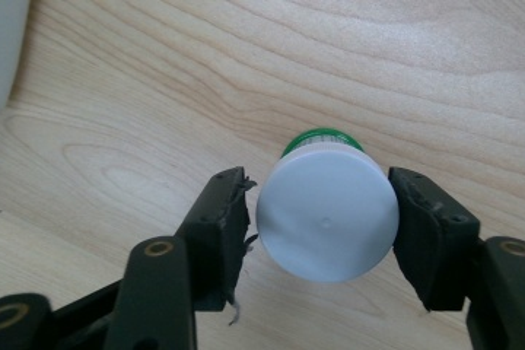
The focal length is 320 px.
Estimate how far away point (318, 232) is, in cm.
8.6
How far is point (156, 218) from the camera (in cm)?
15.3
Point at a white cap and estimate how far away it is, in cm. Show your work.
Position in the image: (327, 203)
Edge pixels: (257, 211), (397, 211)
Size in pixels = 397 - 257 = 140 px
Real size ~ 3.8 cm
Distance = focal length * real size / size in pixels = 320 * 3.8 / 140 = 8.7 cm
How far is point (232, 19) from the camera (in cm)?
12.7
